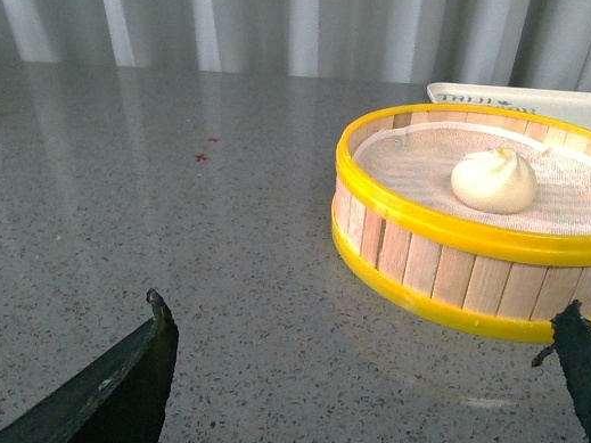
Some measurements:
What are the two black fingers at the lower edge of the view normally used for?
Gripping and picking up objects
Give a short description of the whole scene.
A speckled grey tabletop fills most of the view, with a round wooden container holding one pale bun on the right. Part of a white object with lettering is visible behind it, and there are pale vertical folds or panels in the background. Two dark gripper fingers reach in from the lower corners.
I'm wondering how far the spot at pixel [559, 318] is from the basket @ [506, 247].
124 millimeters
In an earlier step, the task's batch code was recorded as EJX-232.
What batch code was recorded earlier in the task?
The batch code was EJX-232.
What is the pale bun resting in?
A round wooden basket with yellow rims
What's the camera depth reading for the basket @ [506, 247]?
212 millimeters
